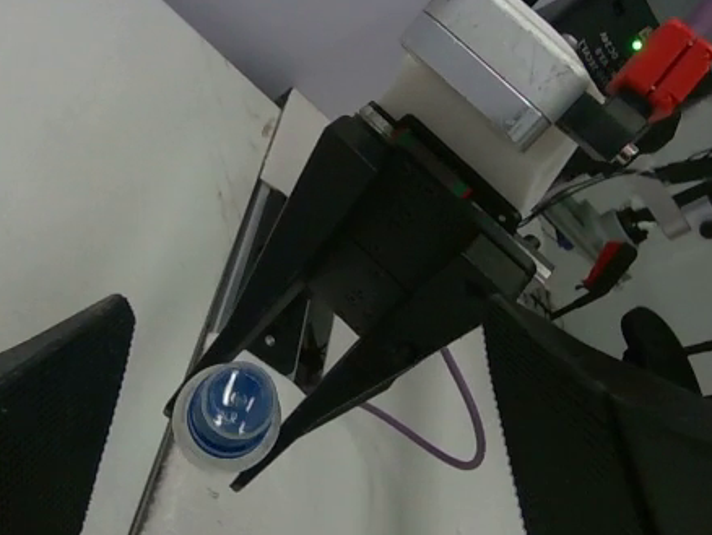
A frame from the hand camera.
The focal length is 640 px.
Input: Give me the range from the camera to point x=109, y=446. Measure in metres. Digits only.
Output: 0.406
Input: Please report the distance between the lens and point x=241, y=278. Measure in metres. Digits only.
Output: 0.562
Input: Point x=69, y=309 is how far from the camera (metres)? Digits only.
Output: 0.426
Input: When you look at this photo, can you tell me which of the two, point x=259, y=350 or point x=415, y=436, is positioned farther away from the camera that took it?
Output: point x=415, y=436
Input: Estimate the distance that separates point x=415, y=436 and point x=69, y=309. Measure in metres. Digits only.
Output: 0.344
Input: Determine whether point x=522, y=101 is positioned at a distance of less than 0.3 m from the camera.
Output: Yes.
